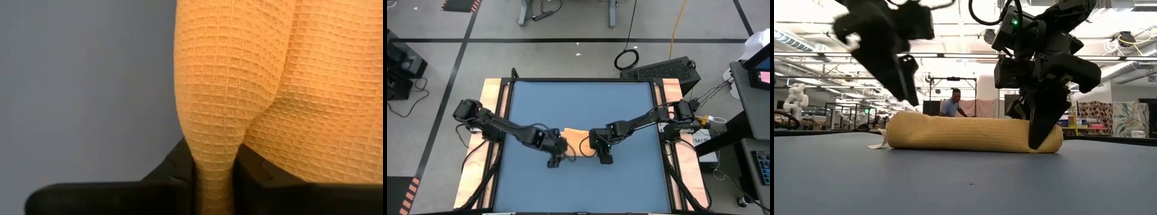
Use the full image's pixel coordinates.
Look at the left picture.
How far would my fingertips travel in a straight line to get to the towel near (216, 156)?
Around 3 cm
